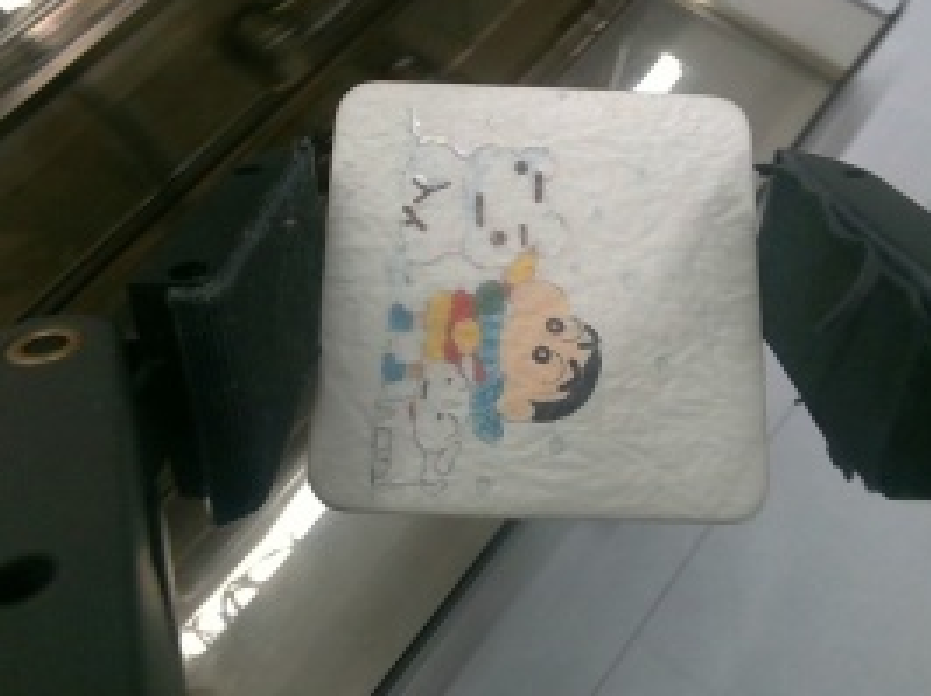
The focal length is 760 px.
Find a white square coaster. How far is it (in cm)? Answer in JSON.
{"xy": [544, 334], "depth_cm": 9.5}
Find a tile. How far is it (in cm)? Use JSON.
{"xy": [820, 599], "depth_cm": 15.3}
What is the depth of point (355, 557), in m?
0.162
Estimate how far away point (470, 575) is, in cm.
15.9
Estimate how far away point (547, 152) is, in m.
0.100
